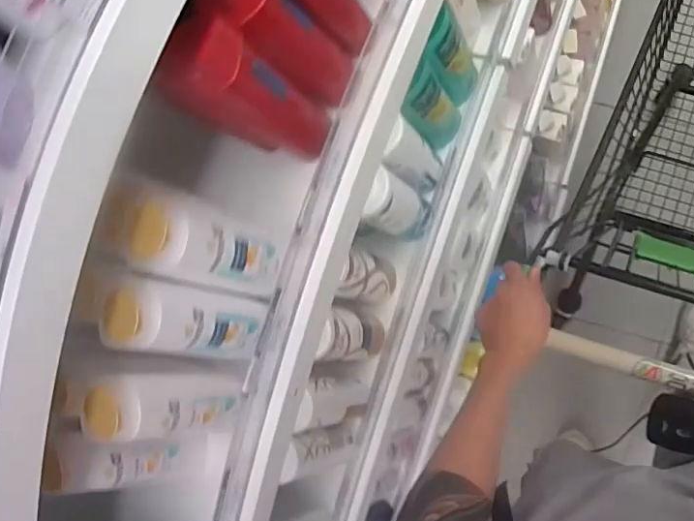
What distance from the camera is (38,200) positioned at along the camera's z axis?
0.250 meters

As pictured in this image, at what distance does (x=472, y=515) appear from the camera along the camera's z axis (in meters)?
0.464

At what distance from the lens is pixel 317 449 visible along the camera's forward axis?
28.47 inches

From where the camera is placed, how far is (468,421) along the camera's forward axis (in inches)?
21.66

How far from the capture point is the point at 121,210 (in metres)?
0.380

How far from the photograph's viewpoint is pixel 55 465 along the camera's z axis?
37.6 cm

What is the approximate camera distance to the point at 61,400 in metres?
0.381

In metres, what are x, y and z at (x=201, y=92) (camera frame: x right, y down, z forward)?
(-0.102, -0.107, 0.386)

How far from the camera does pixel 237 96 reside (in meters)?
0.416

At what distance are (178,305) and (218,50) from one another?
0.170m

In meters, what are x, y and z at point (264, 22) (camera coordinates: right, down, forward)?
(-0.066, -0.167, 0.409)

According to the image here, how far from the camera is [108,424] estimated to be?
36.8 cm

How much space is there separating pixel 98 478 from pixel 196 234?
0.216 meters

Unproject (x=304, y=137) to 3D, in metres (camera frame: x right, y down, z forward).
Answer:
(-0.038, -0.105, 0.514)

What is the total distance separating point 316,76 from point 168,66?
0.477ft

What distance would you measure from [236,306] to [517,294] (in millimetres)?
331
